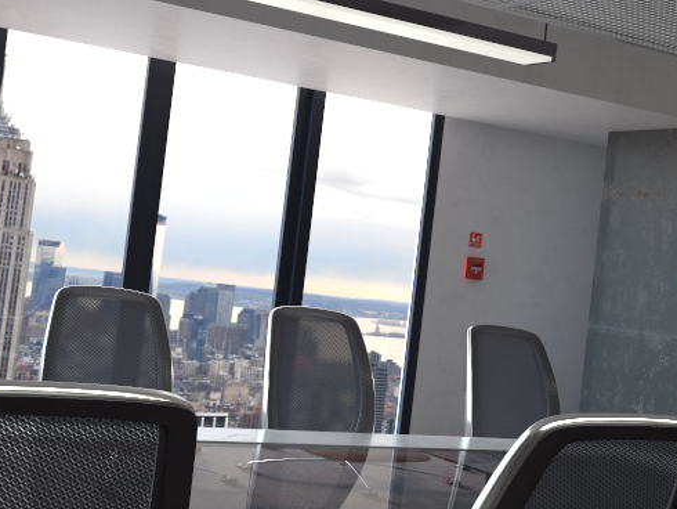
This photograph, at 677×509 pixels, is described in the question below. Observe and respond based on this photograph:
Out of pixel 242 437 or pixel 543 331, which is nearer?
pixel 242 437

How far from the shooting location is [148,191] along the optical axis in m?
8.13

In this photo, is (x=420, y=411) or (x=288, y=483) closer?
(x=288, y=483)

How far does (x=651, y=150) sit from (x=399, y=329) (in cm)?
223

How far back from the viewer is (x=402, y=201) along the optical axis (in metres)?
9.12

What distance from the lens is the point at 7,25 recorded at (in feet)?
23.8

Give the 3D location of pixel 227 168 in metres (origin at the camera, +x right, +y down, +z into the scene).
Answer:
(-0.77, -0.60, 8.43)

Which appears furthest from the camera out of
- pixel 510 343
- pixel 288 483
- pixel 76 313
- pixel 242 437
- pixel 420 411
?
pixel 420 411

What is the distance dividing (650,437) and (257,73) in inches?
253

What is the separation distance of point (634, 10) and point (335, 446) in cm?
178

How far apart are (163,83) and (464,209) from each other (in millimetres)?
2589

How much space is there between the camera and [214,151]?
8372 mm

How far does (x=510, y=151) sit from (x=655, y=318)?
1.91 metres

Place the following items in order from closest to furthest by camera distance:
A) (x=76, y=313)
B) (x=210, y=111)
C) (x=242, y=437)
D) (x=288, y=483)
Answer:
(x=288, y=483) → (x=242, y=437) → (x=76, y=313) → (x=210, y=111)

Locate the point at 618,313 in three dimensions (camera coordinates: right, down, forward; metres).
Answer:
(1.97, 0.41, 8.68)

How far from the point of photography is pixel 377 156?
898 cm

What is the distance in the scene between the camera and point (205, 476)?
127 inches

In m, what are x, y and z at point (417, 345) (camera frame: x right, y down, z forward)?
(0.60, 0.68, 9.24)

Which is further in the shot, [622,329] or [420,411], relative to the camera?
[420,411]

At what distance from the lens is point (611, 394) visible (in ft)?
28.4

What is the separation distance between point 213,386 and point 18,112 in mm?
2283

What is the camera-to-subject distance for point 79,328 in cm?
433

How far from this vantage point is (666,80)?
7.84 meters
